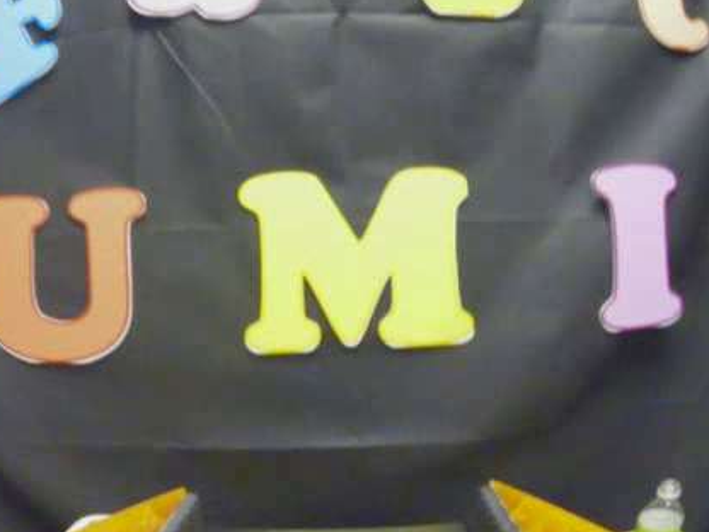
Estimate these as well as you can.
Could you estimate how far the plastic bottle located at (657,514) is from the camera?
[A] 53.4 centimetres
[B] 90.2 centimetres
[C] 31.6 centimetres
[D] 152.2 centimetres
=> [A] 53.4 centimetres
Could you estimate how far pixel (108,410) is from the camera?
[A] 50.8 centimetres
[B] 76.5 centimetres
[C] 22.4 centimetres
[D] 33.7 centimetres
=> [B] 76.5 centimetres
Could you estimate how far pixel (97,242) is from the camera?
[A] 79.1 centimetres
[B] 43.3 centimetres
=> [A] 79.1 centimetres
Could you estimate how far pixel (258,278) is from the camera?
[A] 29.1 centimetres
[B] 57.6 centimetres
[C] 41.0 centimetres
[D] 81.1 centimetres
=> [D] 81.1 centimetres
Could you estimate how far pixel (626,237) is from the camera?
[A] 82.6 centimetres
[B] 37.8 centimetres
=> [A] 82.6 centimetres
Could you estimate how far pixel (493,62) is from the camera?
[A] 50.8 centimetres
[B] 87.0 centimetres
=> [B] 87.0 centimetres
